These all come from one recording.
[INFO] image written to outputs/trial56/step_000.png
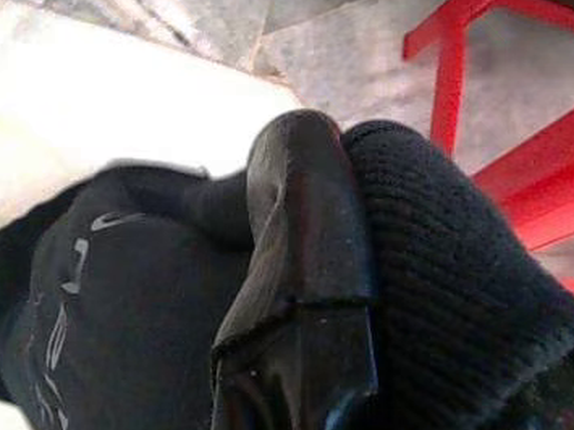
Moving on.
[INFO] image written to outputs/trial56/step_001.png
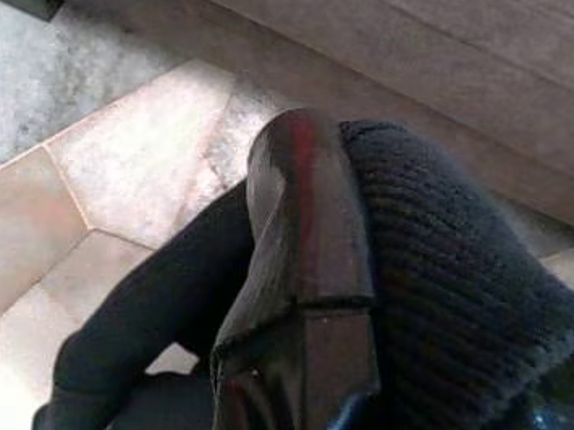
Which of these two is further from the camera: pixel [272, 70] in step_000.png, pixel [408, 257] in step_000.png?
Pixel [272, 70] in step_000.png.
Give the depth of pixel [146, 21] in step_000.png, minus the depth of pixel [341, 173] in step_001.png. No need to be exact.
67 cm.
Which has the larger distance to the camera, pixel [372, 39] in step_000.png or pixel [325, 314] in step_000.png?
Pixel [372, 39] in step_000.png.
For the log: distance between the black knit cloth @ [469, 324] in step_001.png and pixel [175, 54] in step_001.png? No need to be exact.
77 cm.
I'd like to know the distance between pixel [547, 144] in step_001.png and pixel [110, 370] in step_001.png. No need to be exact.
46 cm.
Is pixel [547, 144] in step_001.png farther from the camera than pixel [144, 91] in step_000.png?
No.
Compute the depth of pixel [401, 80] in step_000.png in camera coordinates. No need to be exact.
80 cm.
